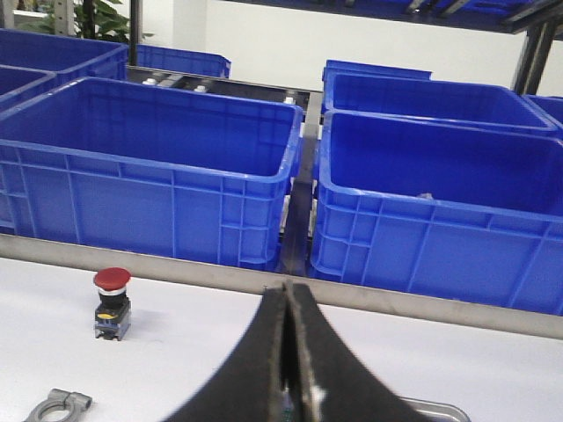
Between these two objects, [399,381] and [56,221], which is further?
[56,221]

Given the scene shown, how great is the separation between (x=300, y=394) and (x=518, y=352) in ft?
1.881

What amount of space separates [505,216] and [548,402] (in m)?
0.207

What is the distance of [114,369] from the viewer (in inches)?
18.16

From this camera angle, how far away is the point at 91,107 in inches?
32.53

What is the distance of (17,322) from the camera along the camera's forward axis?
514 mm

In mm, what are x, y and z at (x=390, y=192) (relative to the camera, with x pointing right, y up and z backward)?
(200, 18, -818)

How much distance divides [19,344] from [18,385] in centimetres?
6.5

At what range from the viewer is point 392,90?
101.3 cm

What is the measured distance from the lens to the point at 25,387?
0.430 metres

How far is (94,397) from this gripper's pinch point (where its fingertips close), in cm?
39.6

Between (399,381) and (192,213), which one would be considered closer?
(399,381)

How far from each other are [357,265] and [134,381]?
303 mm

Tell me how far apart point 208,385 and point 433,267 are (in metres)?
0.541

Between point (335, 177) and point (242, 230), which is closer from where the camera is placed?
point (242, 230)

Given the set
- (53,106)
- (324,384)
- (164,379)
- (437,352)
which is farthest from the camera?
(53,106)

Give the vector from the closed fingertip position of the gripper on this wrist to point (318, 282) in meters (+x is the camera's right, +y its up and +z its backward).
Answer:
(0.046, -0.079, -0.474)

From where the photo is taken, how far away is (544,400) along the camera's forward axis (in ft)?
1.557

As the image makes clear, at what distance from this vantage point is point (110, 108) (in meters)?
0.824

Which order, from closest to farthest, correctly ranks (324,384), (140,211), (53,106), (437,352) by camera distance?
(324,384)
(437,352)
(140,211)
(53,106)

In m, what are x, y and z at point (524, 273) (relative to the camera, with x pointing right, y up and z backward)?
(0.304, -0.092, -0.552)

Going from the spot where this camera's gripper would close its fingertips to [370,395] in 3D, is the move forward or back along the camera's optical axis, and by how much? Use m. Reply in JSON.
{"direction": "back", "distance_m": 0.050}

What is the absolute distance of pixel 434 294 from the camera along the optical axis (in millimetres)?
591

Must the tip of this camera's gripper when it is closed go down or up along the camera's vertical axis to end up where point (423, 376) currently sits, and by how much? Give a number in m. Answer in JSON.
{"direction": "down", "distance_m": 0.167}

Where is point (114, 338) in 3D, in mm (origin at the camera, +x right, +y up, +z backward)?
(-197, -159, -503)

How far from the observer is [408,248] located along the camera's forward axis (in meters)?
0.558

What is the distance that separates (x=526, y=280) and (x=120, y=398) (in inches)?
19.67
